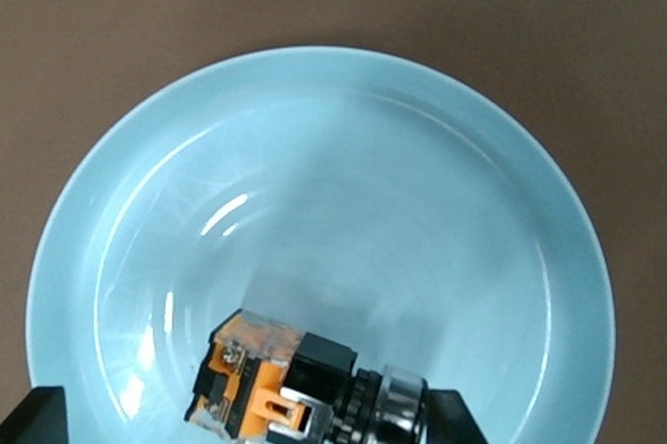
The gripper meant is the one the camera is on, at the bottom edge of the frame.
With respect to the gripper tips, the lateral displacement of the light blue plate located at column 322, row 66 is 2 cm to the right.
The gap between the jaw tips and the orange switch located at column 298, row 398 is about 2 cm.
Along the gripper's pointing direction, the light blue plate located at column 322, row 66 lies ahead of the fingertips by 3 cm.
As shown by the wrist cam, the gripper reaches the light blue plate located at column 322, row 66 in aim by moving up.
